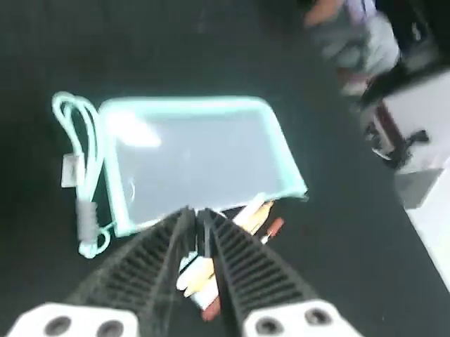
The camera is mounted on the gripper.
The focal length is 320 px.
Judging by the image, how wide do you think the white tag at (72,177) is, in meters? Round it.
Something like 0.02 meters.
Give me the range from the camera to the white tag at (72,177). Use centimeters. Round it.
About 30 centimeters from the camera.
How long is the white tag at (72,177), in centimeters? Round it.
I'd guess 3 centimeters.
